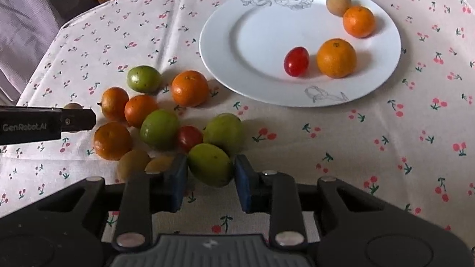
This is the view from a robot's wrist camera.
[request] Which one's further back, the glossy red tomato or the white plate?
[reply] Given the glossy red tomato and the white plate, the farther one from the lens is the white plate.
[request] Guess how far the dull tan-brown fruit at 339,3 is from the lens.
[reply] The range from the camera to the dull tan-brown fruit at 339,3 is 24.9 cm.
[request] I'm wondering whether the glossy red tomato is less wide than 0.9 cm.
[reply] Nope
